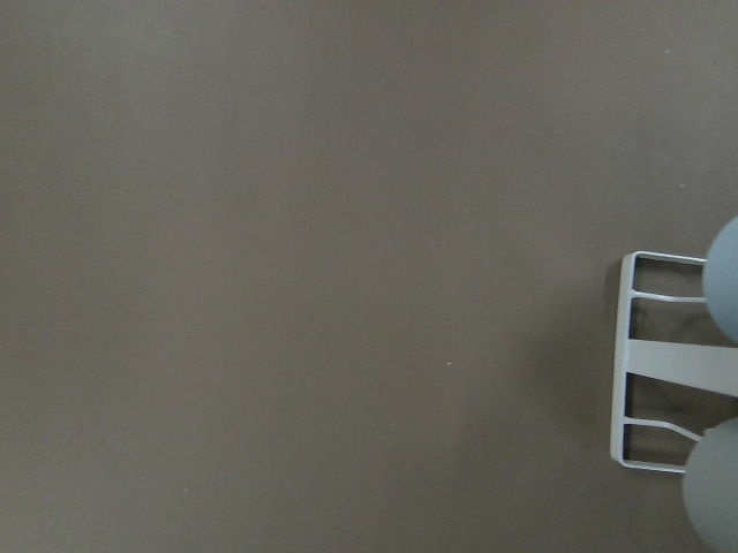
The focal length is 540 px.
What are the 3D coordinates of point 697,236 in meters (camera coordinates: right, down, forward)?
(0.210, -0.028, 0.343)

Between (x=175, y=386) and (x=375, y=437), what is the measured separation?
0.438ft

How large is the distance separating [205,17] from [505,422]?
339mm

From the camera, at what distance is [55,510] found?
345mm

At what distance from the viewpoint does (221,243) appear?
0.36 metres

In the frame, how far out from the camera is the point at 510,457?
0.34 m

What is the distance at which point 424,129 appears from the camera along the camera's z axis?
0.36 m

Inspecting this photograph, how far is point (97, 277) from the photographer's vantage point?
1.175 ft

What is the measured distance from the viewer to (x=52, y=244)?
36.2 centimetres

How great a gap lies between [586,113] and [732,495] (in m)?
0.25

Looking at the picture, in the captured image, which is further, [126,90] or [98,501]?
[126,90]

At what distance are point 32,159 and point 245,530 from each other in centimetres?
28.7

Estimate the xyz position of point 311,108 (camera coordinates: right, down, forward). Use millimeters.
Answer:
(-39, -115, 362)

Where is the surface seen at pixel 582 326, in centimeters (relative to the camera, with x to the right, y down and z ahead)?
(13.5, 3.0, 34.1)

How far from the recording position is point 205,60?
14.50 inches

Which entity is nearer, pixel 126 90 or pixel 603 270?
pixel 603 270

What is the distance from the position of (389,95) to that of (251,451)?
0.823ft

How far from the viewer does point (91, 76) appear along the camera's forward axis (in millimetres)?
371

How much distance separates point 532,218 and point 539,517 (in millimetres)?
188

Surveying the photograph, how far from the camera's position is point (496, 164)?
35.3cm
